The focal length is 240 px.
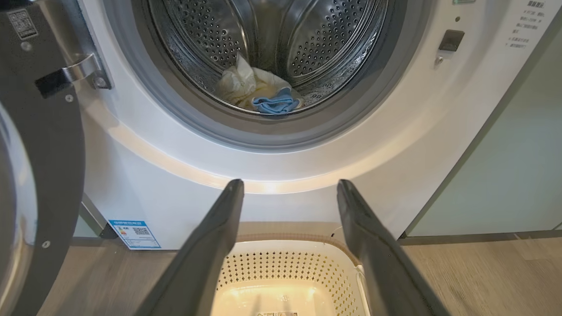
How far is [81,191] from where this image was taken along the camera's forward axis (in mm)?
282

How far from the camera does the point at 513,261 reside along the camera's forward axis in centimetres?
57.9

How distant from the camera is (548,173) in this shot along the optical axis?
1.298 feet

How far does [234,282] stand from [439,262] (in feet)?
1.614

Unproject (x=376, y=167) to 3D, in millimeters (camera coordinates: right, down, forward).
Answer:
(148, 16, 366)

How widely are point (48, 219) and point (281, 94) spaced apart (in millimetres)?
343

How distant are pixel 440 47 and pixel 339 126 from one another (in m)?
0.151

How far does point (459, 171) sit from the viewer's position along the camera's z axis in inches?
14.93

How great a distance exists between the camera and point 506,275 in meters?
0.552

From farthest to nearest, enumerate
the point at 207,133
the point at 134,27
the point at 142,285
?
the point at 142,285 → the point at 207,133 → the point at 134,27

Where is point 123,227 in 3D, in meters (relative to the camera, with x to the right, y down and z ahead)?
(-0.302, 0.134, 0.469)

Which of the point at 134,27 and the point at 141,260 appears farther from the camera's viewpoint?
the point at 141,260

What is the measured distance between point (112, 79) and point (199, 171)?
0.551 feet

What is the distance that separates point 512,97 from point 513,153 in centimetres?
12.6

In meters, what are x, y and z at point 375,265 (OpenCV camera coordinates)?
(0.026, 0.030, 0.066)

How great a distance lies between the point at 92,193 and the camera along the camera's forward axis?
15.53 inches

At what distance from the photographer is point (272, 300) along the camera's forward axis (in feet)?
1.606

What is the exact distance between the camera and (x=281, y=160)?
1.250 feet

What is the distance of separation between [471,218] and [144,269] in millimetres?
716

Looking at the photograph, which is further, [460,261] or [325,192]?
[460,261]

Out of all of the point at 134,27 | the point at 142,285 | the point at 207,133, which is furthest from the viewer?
the point at 142,285

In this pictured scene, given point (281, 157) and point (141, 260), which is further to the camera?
point (141, 260)

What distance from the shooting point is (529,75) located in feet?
0.868
